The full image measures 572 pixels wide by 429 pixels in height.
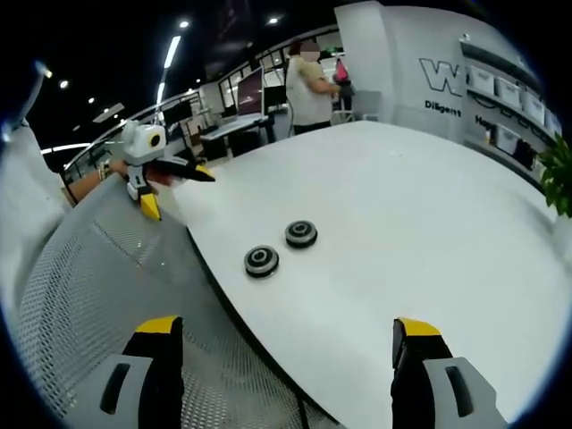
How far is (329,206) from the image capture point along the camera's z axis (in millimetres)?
319

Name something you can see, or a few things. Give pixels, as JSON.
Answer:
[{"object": "person", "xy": [308, 80]}]

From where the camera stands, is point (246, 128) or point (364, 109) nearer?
point (246, 128)

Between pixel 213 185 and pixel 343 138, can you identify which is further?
pixel 343 138

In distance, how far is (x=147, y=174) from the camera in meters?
0.284

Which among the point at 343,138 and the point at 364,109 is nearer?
the point at 343,138

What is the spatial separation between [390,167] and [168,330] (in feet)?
1.702

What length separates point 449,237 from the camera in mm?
216

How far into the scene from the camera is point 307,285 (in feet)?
0.681

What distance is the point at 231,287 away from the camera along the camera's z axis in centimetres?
22.0

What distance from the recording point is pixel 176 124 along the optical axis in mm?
2782

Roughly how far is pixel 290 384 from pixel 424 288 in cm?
17.8

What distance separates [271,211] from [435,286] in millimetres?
283

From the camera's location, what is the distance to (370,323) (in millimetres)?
158

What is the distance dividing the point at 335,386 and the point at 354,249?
0.168 metres

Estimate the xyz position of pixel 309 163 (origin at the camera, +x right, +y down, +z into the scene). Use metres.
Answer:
(0.058, -0.175, 0.493)

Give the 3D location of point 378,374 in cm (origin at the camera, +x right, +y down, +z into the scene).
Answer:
(8.0, 13.1, 11.5)

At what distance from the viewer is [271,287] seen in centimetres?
21.3
